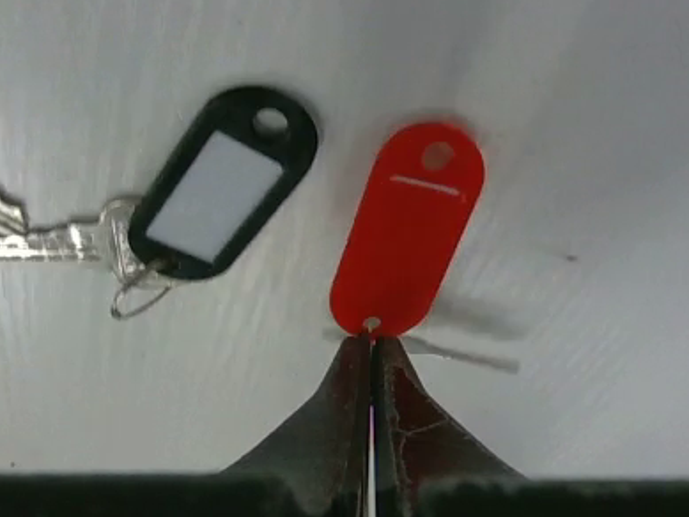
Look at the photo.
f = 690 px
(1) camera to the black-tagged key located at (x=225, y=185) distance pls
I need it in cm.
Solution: Approx. 12.9 cm.
